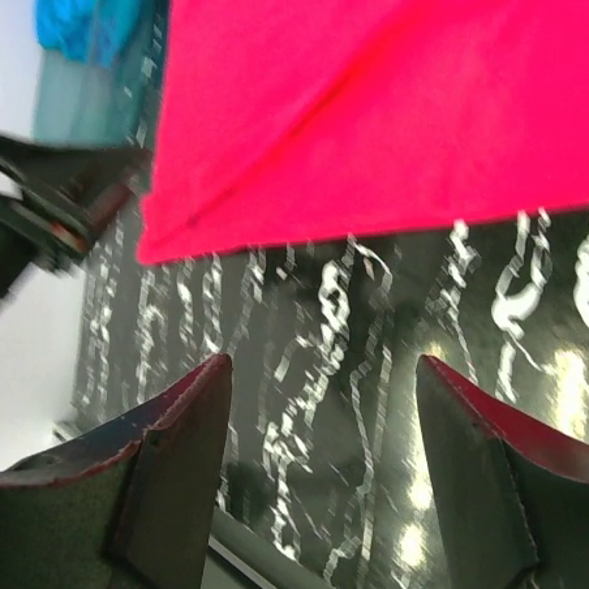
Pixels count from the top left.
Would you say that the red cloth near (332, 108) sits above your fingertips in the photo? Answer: yes
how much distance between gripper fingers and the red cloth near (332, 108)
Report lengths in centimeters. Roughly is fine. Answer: 25
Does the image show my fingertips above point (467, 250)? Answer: no
